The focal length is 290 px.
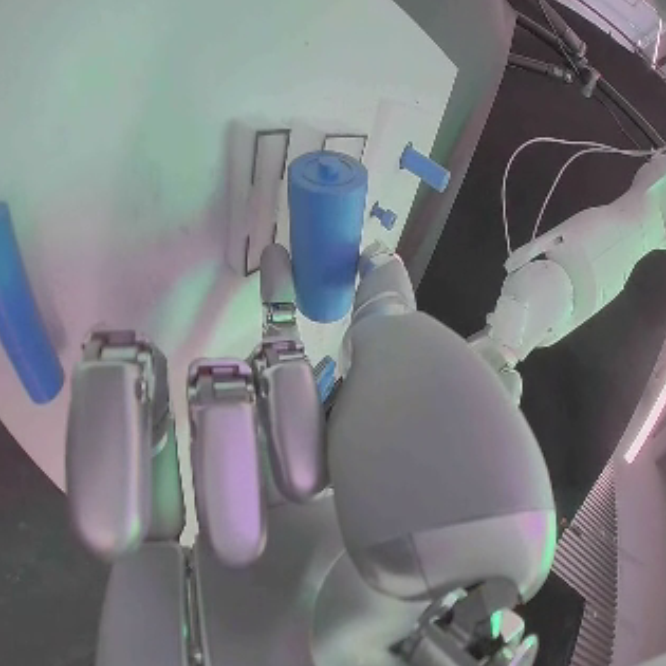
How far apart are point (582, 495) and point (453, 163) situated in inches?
45.54

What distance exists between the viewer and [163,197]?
0.088 m

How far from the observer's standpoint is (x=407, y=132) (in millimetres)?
219

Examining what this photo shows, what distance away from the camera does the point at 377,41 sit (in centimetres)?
13.2

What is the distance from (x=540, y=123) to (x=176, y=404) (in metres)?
0.775

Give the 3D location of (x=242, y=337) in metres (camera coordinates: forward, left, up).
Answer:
(0.173, 0.057, -0.002)

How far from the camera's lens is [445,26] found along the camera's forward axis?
0.592 ft

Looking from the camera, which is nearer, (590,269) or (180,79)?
(180,79)

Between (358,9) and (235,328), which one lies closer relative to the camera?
(358,9)

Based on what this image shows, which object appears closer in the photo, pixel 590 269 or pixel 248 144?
pixel 248 144

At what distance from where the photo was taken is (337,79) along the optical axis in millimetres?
126

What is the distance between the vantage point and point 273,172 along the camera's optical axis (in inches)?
4.49

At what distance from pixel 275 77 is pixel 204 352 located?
115 millimetres

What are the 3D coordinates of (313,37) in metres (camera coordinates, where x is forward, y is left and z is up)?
(0.100, 0.009, 0.105)

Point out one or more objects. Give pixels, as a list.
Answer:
- blue rod [11,297]
- blue cylinder [326,229]

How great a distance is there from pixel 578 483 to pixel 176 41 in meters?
1.363

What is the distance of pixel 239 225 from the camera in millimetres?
119

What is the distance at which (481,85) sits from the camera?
14.00 inches
